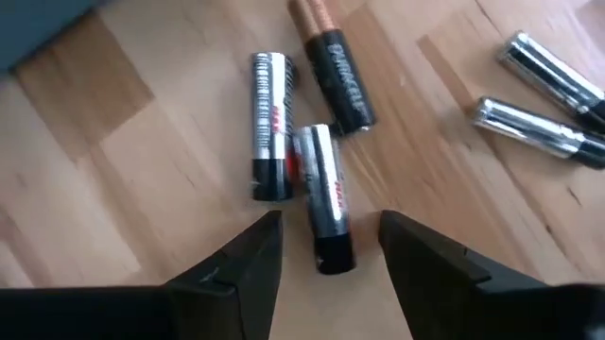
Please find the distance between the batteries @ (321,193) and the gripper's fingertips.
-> 0.6 inches
